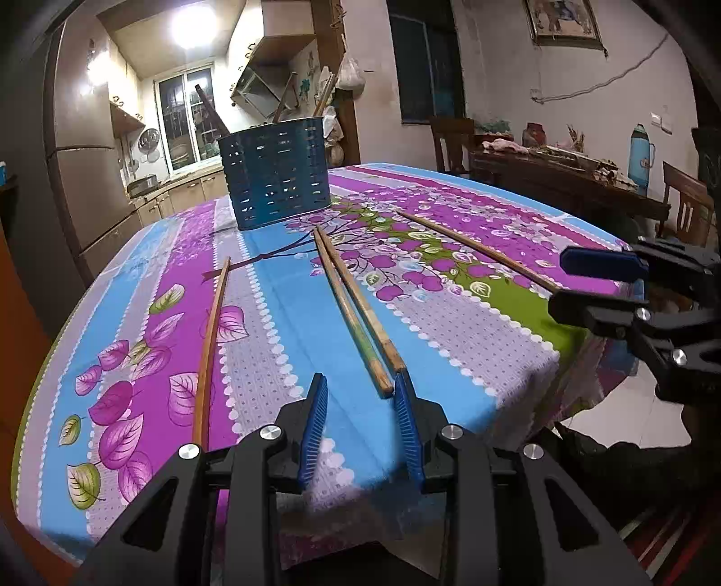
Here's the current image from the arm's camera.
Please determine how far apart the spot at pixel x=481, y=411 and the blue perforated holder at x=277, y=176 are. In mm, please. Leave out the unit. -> 357
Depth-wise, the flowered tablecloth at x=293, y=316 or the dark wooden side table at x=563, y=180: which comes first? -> flowered tablecloth
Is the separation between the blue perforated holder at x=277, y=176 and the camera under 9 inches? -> Nope.
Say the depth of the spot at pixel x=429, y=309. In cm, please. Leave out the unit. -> 18.0
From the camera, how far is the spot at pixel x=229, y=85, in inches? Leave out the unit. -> 91.0
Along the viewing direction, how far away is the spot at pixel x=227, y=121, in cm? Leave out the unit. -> 258.7
